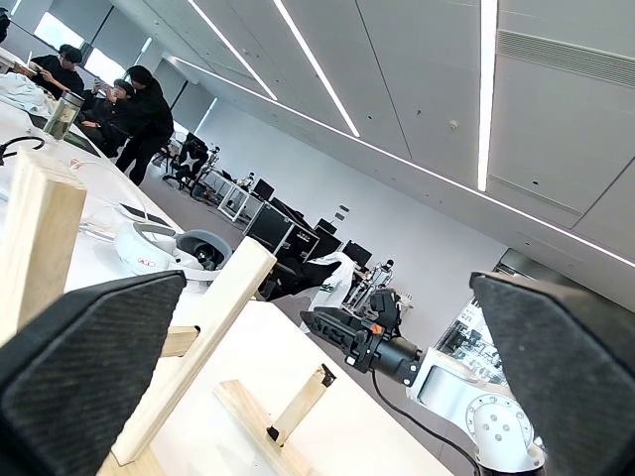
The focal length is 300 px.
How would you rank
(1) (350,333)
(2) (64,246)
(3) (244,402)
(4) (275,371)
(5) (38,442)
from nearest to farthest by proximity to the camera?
1. (5) (38,442)
2. (2) (64,246)
3. (1) (350,333)
4. (3) (244,402)
5. (4) (275,371)

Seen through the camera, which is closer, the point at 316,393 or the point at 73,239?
the point at 73,239

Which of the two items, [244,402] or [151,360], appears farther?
[244,402]

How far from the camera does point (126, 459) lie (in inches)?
9.90

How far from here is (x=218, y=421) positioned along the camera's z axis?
15.29 inches

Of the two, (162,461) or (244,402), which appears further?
(244,402)

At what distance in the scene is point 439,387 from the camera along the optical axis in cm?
31.0

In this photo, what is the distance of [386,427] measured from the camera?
65.0cm

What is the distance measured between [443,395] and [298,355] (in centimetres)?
44.2

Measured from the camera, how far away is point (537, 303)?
0.066m

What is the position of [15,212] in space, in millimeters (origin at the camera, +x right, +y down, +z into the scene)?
(-146, -22, 141)

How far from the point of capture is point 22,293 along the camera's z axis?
14.0 cm

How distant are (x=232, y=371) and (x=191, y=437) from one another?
16.0 cm

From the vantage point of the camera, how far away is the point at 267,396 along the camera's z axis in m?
0.501

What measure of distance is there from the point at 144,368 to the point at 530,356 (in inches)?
3.52

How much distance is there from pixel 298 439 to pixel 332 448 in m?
0.069

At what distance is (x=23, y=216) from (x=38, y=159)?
0.093 feet

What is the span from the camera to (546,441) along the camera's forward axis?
0.212 ft

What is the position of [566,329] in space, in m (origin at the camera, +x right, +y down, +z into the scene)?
(0.048, 0.014, 0.060)

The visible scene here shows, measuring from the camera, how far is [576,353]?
0.058 metres

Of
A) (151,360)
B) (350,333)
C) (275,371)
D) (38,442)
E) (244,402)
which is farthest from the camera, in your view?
(275,371)

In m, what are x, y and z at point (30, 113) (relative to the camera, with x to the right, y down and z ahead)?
(-1.237, -0.616, 1.247)

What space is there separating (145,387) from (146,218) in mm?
972
